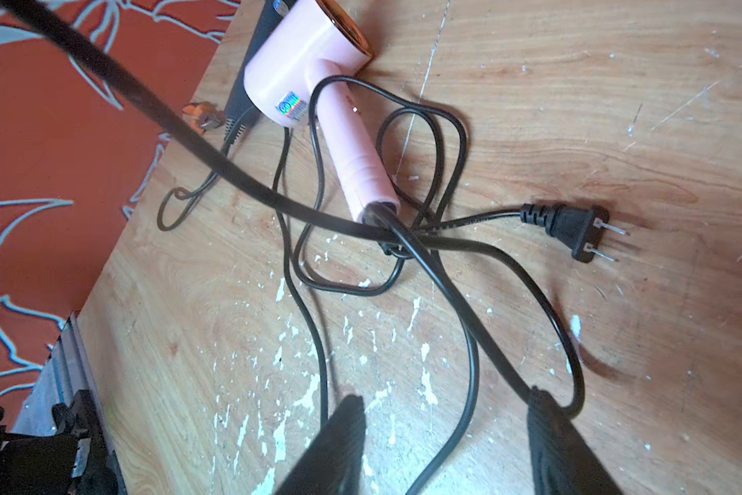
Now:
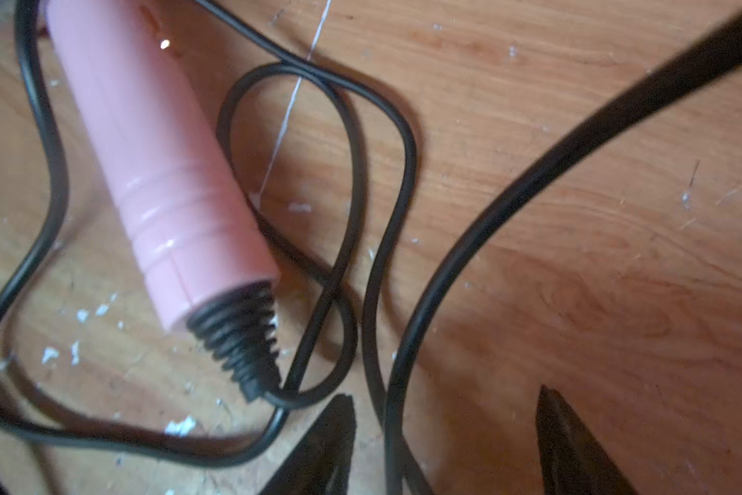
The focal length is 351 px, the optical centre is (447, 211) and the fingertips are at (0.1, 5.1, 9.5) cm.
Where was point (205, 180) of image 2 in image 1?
[369, 161]
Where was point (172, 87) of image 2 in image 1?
[357, 125]
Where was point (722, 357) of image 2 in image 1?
[647, 224]
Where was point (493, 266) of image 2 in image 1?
[507, 190]
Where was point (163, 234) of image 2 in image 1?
[353, 182]
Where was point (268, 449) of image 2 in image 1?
[396, 285]
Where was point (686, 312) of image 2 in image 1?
[624, 200]
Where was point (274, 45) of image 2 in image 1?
[402, 100]
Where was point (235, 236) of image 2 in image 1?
[380, 182]
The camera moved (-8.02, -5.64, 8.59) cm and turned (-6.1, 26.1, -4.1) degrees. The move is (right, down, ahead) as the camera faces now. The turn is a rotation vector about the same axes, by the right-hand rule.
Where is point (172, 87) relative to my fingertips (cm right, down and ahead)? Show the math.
Same point in image 1: (357, 125)
Lens distortion: small, but non-square pixels can throw off triangulation
Depth ≈ 12.4 cm
Right of the camera ≈ -9.8 cm
Down from the camera ≈ -4.1 cm
Offset = (right, down, depth) − fingertips = (-9.8, -4.1, 12.4) − (0.1, 5.1, 9.5) = (-9.9, -9.2, 2.9) cm
Between the fingers? no
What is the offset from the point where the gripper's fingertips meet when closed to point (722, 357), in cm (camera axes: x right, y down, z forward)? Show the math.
Same point in image 1: (647, 224)
Lens distortion: small
Without the rotation = (647, 224) rotated by (6.1, -26.1, 4.1) degrees = (469, 194)
Shift in x = 469 − 722 = -253 px
Pixels from centre = 469 − 447 = 22 px
Depth = (focal length × move right − pixels from centre × move ahead) ÷ shift = (351 × (-8.02) − 22 × 8.59) ÷ (-253) = (-2815.02 − 188.98) ÷ (-253) = -3004 ÷ (-253) = 11.9 cm
Right of the camera ≈ 9.4 cm
Down from the camera ≈ 4.6 cm
Offset = (right, down, depth) − fingertips = (9.4, 4.6, 11.9) − (0.1, 5.1, 9.5) = (9.3, -0.5, 2.4) cm
Between the fingers? no
